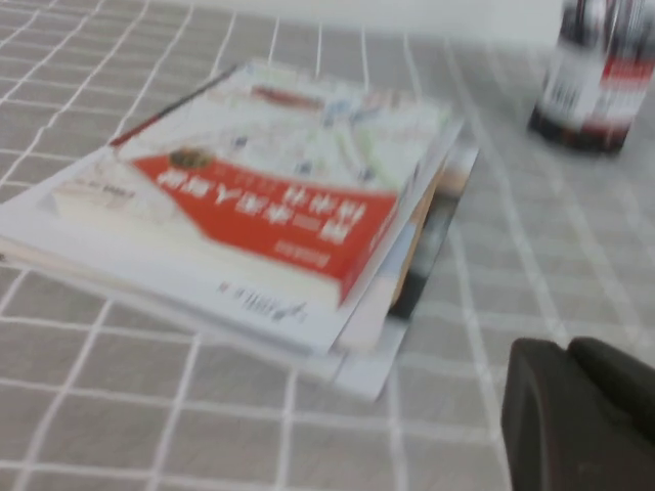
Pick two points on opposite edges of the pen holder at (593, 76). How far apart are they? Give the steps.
Actual size ≈ 7.7 cm
Edges: (552, 57), (647, 85)
Size in the image = √((647 − 552)² + (85 − 57)²) = 99 px
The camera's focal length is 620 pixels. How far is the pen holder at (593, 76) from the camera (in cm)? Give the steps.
Depth = focal length × actual size ÷ size in the image = 620 × 7.7 ÷ 99 = 48.2 cm
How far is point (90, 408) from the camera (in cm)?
27.1
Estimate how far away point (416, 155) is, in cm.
42.3
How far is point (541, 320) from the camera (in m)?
0.36
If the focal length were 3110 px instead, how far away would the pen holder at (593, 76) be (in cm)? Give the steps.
Depth = focal length × actual size ÷ size in the image = 3110 × 7.7 ÷ 99 = 241.9 cm
